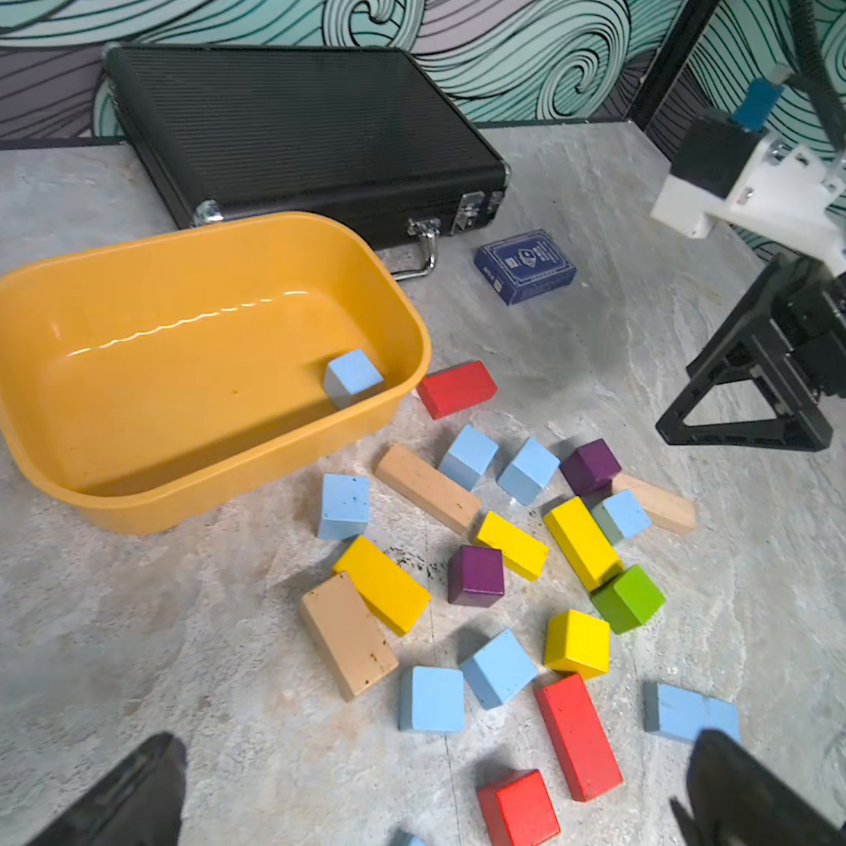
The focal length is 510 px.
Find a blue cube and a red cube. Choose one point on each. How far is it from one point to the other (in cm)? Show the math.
Blue cube: pixel (432, 688), depth ≈ 28.0 cm
Red cube: pixel (517, 811), depth ≈ 26.4 cm
Difference in the image plane ≈ 6.9 cm
Depth difference = 28.0 − 26.4 = 1.6 cm
Distance = √(difference in the image plane² + depth difference²) = √(6.9² + 1.6²) = 7.1 cm
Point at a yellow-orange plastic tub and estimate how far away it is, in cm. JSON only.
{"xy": [156, 349], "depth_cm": 35.8}
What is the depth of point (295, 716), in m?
0.283
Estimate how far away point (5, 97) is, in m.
0.418
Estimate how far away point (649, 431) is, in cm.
46.6
